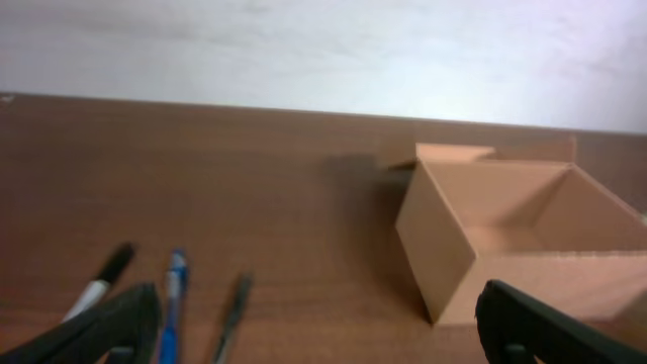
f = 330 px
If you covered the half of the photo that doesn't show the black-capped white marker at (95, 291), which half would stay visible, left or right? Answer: Left.
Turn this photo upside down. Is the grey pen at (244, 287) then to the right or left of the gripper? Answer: Right.
